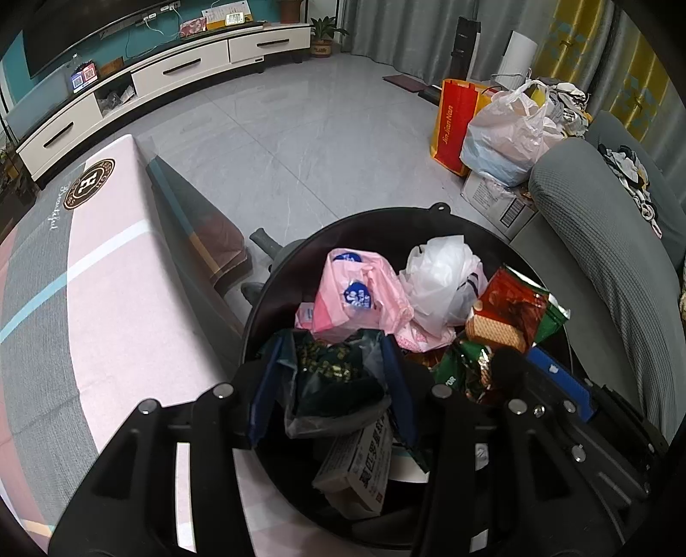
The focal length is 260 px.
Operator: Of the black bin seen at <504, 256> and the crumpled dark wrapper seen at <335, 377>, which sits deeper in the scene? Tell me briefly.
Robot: The black bin is further away.
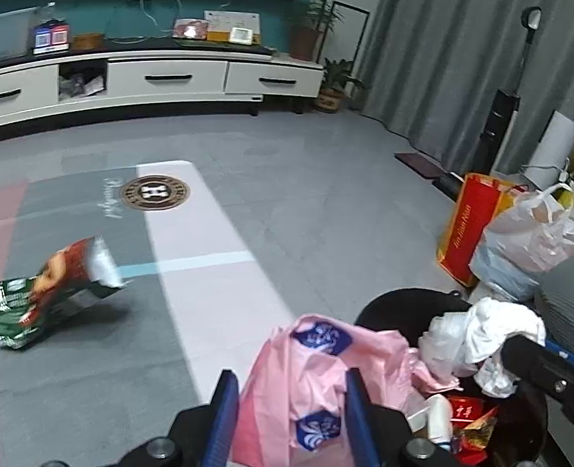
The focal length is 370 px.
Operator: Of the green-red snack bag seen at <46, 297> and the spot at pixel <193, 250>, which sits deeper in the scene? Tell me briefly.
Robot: The spot at pixel <193, 250> is further away.
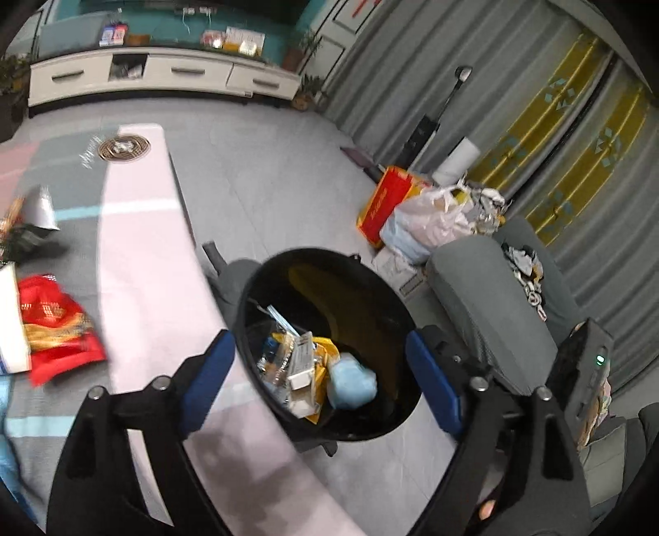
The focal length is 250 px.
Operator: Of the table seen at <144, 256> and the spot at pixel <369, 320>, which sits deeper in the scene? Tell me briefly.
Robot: The spot at pixel <369, 320> is further away.
